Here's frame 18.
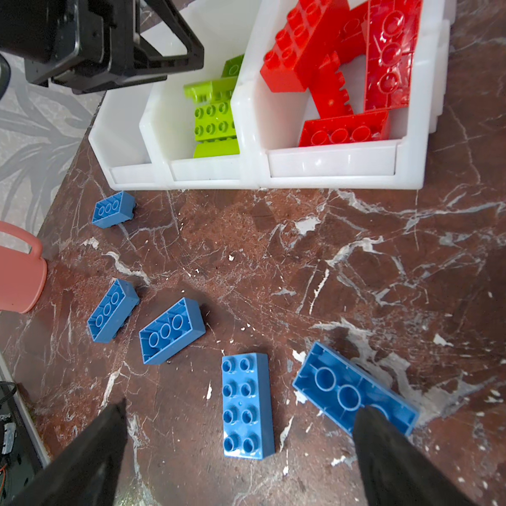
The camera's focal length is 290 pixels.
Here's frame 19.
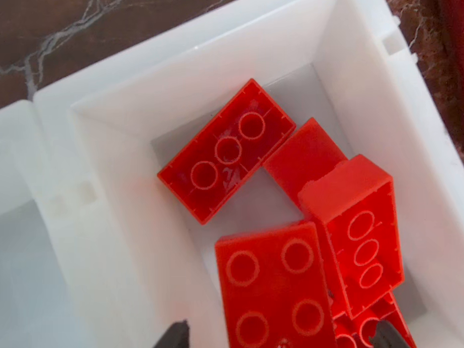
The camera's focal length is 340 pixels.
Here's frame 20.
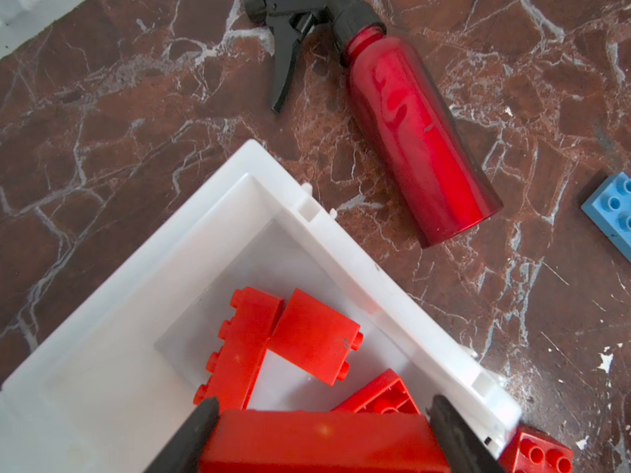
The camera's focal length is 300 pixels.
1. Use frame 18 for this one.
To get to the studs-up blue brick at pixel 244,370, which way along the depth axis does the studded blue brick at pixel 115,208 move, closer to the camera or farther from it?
closer
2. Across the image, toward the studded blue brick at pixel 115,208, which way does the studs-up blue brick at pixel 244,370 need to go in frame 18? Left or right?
left
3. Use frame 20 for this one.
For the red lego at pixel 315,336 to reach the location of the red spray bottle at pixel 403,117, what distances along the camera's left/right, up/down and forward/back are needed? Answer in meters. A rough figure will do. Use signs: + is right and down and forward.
(0.05, -0.11, 0.01)
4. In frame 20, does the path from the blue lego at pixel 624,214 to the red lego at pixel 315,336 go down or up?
down
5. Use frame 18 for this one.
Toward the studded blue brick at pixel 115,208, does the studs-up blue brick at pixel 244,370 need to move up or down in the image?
up
